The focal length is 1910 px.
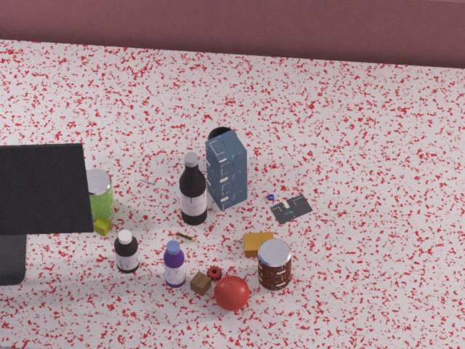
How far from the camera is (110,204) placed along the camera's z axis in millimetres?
4392

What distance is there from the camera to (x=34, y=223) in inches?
167.76

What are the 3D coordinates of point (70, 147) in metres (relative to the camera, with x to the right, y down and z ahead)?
(-0.341, -0.057, 4.026)

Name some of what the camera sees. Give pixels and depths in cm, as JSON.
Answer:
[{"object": "bottle", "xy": [126, 252], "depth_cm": 426.6}, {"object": "can", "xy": [100, 193], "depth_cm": 433.0}]

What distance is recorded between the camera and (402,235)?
4.384 meters

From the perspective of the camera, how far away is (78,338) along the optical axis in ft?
13.914

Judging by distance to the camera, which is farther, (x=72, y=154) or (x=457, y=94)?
(x=457, y=94)

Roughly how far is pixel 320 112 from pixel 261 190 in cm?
26.4

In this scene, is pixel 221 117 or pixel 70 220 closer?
pixel 70 220

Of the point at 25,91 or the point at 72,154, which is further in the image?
the point at 25,91

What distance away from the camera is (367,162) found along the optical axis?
4.500 metres

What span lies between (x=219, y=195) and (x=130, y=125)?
0.331m

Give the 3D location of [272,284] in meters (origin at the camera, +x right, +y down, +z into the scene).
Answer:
(0.090, 0.246, 4.278)

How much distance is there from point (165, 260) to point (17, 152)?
0.436 m

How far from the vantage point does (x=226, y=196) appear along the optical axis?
14.399ft

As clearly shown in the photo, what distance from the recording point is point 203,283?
14.035ft

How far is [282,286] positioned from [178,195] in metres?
0.346

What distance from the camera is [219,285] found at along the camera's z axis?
13.902ft
